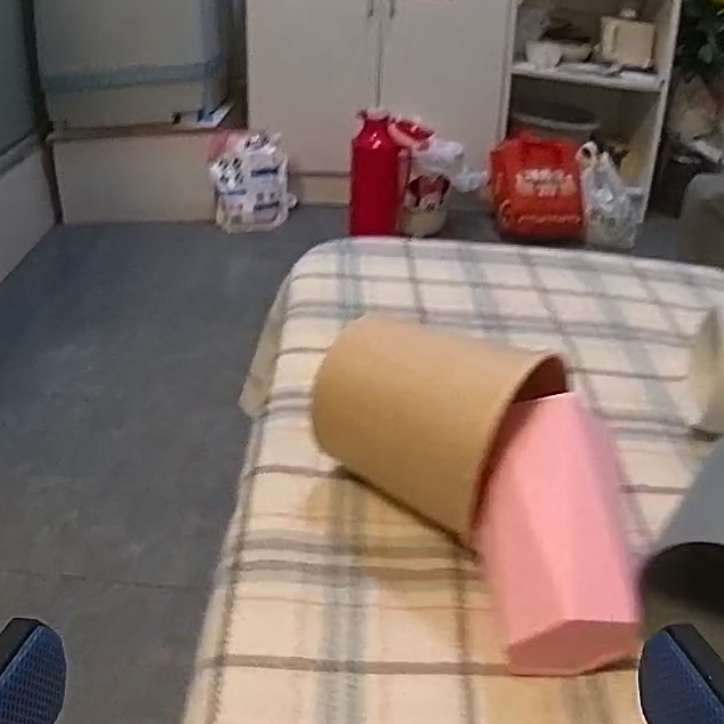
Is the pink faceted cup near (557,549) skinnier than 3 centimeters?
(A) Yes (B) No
(B)
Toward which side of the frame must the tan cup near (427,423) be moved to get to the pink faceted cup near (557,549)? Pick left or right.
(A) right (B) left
(A)
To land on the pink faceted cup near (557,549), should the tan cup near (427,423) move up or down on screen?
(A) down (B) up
(A)
